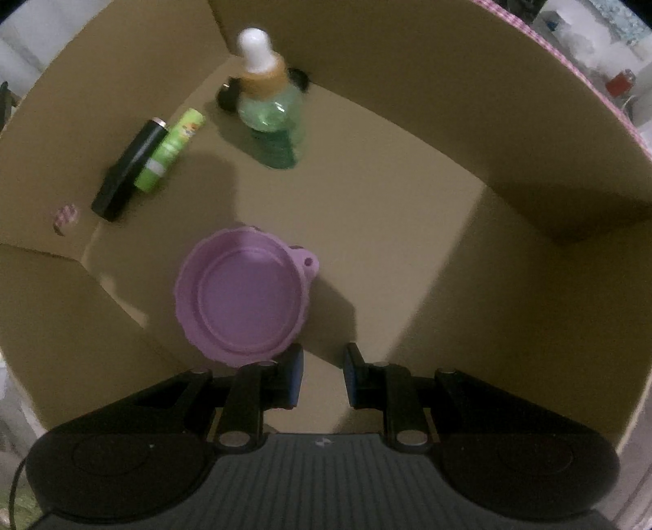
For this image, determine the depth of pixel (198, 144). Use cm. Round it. approx. 18 centimeters
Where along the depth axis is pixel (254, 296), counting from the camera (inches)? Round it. approx. 6 inches
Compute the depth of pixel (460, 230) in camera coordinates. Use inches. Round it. approx. 7 inches
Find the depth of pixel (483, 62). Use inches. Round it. approx. 4 inches
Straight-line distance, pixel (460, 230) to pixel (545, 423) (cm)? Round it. approx. 14 centimeters
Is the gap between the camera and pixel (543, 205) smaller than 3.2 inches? no
